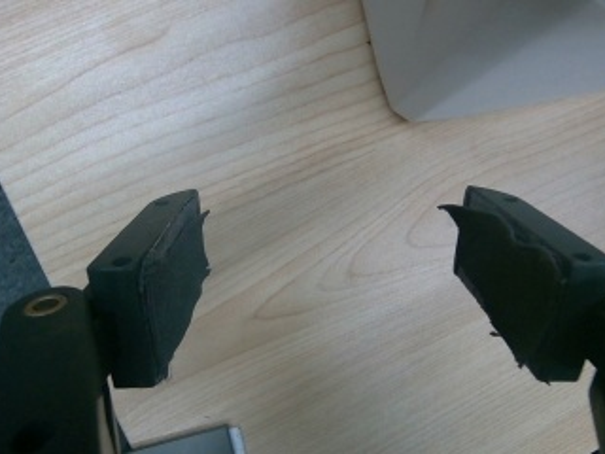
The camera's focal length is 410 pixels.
The box near (509, 57) sits 11.3cm from the camera.
Checking point (392, 290) against point (6, 297), the one with less depth is point (392, 290).
The range from the camera to point (278, 258) is 18.5cm.
Point (297, 345) is at a depth of 18.5cm.
A string stretched from point (235, 173) to the box near (509, 57) would measure 11.5cm.
The direct distance between point (392, 290) and point (150, 333) works out to 13.3cm.
From where the picture was taken, point (411, 114) is about 17.5cm away.
